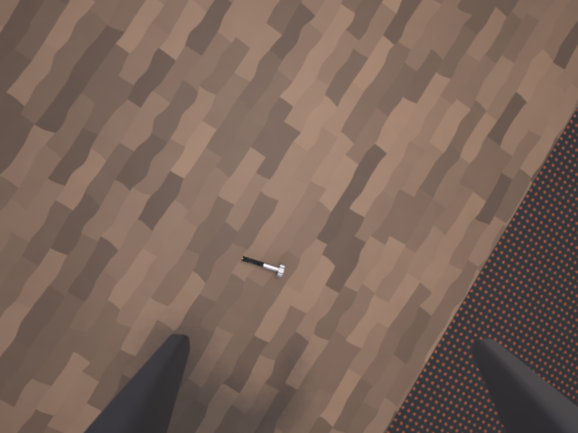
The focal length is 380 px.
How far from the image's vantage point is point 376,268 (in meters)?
0.34

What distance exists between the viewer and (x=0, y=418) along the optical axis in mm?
299

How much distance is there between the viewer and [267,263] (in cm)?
31.9

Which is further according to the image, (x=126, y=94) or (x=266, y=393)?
(x=266, y=393)

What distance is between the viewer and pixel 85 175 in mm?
304

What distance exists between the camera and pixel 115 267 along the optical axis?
0.31 m

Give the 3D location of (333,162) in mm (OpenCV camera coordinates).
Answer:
(39, -47, 332)

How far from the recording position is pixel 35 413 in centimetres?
30.3

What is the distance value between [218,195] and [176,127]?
65 mm

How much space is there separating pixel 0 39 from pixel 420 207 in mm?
368

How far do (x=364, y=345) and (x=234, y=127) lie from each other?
0.22 m

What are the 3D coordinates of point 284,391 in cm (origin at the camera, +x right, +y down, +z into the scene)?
(-0.4, 15.3, 33.1)

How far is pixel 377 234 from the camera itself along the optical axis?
0.34m

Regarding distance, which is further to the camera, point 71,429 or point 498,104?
point 498,104

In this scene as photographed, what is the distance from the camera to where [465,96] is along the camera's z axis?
0.35 meters

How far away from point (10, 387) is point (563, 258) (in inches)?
51.79

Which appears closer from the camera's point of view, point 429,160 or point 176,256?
point 176,256
